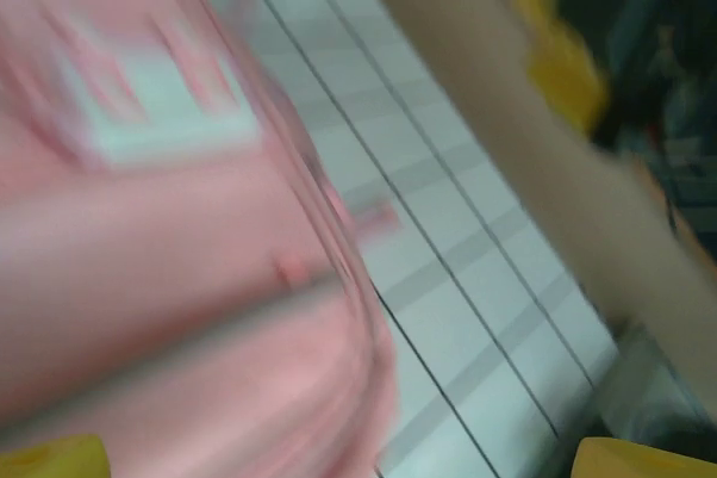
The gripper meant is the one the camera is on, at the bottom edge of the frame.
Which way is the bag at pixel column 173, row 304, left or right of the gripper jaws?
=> Easy: left.
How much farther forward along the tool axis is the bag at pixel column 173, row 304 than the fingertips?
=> 5 in from the fingertips.
